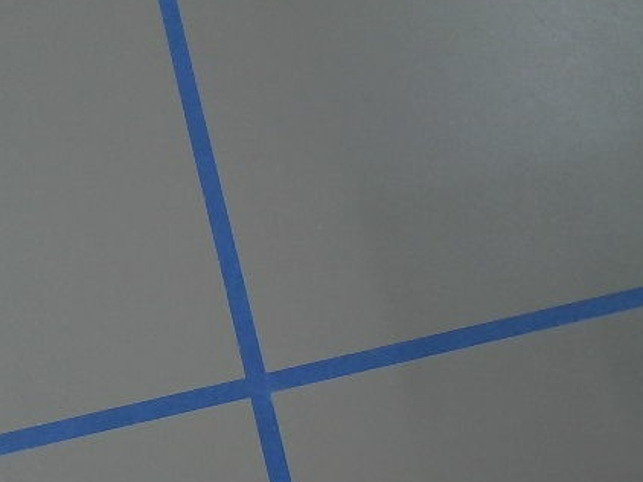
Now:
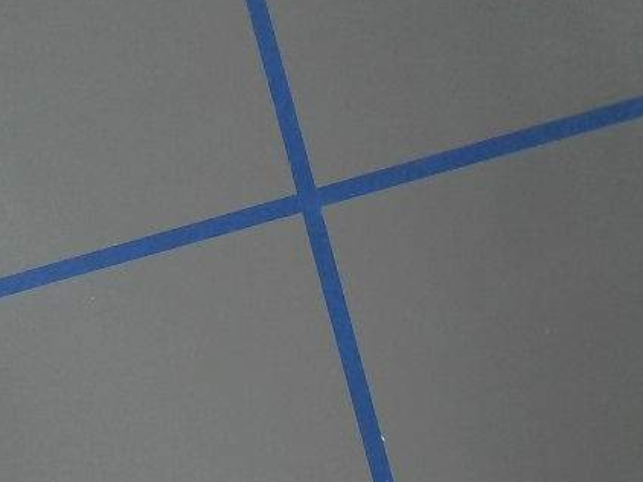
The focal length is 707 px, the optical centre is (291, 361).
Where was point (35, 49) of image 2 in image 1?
out of view
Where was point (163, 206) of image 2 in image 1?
[98, 385]
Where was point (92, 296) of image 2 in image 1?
[6, 481]
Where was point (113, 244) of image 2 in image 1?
[37, 424]
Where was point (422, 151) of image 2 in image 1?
[377, 341]
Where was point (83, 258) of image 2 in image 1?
[1, 438]
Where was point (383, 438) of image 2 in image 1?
out of view
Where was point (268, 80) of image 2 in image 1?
[220, 262]
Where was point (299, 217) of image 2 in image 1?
[246, 402]
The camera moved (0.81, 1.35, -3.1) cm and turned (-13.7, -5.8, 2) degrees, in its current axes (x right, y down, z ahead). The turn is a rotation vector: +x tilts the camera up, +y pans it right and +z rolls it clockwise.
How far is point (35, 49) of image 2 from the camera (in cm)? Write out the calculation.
In image 1: out of view, so can't triangulate
Depth by eye ≈ 38.4 cm
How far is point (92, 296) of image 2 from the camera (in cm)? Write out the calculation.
In image 1: (6, 481)
Lens distortion: small
Without the rotation = (6, 481) rotated by (13.7, 5.8, -2) degrees = (91, 318)
Disparity in y = 318 − 296 = 22 px
Pixels from centre = 318 − 361 = -43 px
Depth = (focal length × move down − pixels from centre × move ahead) / disparity = (707 × 1.35 − (-43) × (-3.1)) / 22 = (954.45 − 133.3) / 22 = 821.15 / 22 = 37.3 cm
